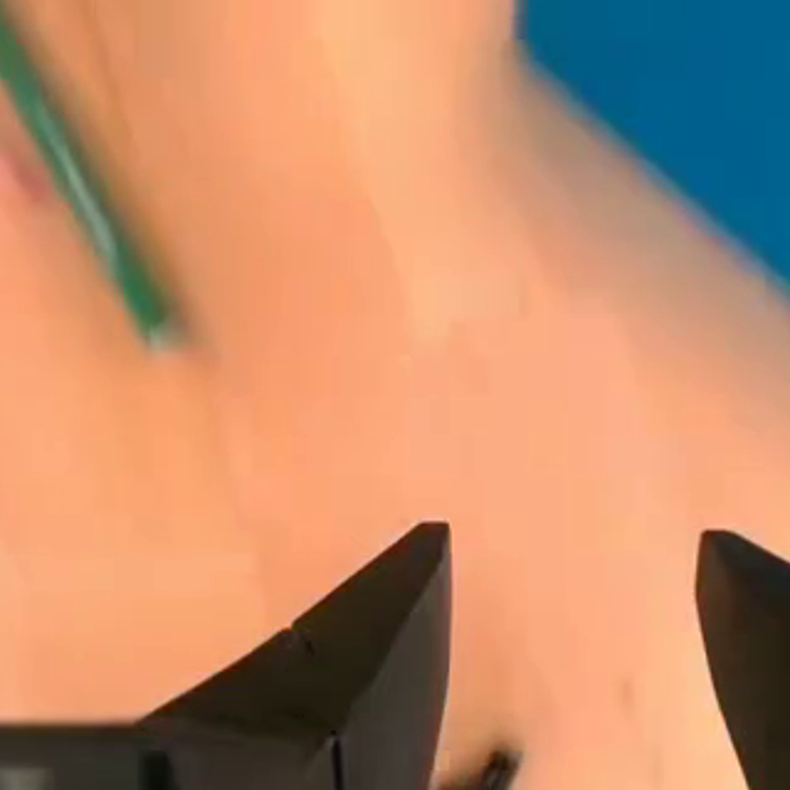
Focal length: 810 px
Q: lateral offset of the green stick at (70,171) from the end effector's fingertips. Answer in mm. Tell me briefly. -> 95 mm to the left.
In the image, to point at the green stick at (70,171), up or down for the end effector? Tell me briefly. -> In the picture, up.
Tell me the distance from the camera to the green stick at (70,171). Answer in mm. Answer in a sentence. -> I'd say 162 mm.
